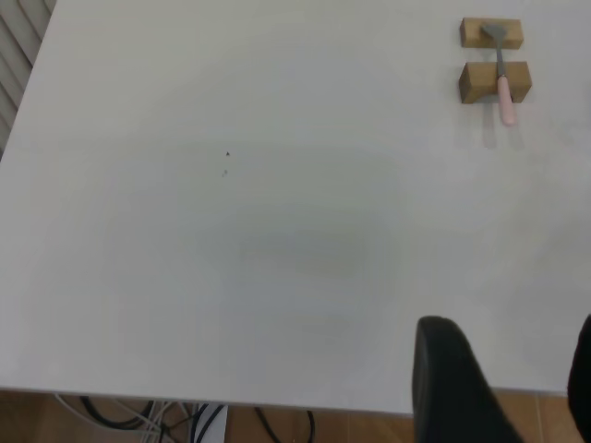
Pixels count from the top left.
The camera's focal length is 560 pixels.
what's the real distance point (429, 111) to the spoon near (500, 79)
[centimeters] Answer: 7.3 centimeters
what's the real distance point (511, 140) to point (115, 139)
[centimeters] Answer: 39.2 centimeters
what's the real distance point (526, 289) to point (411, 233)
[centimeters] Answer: 10.9 centimeters
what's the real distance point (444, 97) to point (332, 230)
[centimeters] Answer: 19.1 centimeters
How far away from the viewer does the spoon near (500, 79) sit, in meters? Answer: 0.541 meters
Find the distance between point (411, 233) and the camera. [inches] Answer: 20.5 inches
